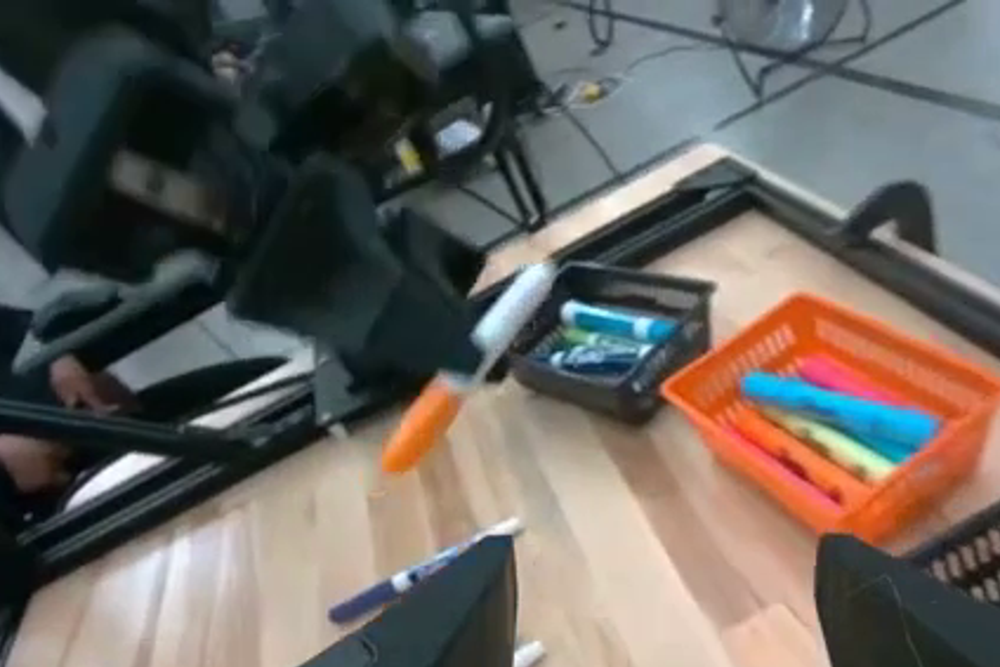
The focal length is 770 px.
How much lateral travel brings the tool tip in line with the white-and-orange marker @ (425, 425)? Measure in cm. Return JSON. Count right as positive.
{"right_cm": -6.6}
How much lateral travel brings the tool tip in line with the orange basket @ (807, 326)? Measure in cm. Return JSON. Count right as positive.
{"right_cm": 12.2}
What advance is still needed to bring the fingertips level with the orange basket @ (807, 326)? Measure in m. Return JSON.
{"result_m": 0.368}
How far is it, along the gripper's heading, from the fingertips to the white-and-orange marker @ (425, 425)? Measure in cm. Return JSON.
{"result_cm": 13.9}
